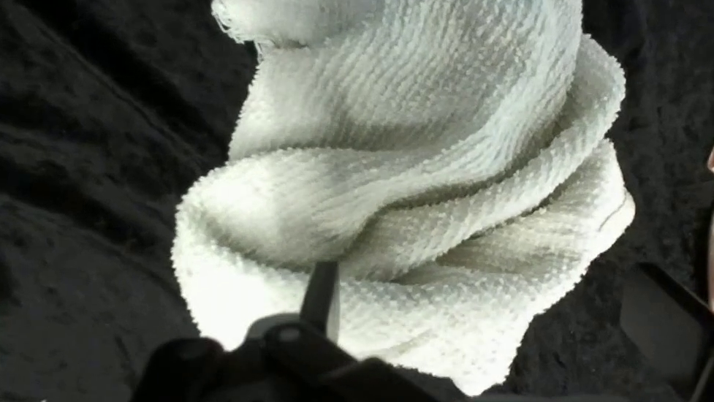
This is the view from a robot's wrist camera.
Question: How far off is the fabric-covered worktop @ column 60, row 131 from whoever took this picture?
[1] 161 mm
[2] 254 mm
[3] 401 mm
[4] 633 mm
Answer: 2

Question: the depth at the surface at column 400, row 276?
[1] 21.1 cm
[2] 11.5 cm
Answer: 1

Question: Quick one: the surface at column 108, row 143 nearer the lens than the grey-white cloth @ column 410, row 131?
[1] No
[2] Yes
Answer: 1

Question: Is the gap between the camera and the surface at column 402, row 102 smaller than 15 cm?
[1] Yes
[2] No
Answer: 2

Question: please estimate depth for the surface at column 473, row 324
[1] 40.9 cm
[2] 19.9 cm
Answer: 2

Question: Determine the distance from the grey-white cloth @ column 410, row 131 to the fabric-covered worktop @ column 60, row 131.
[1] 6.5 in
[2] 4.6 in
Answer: 1

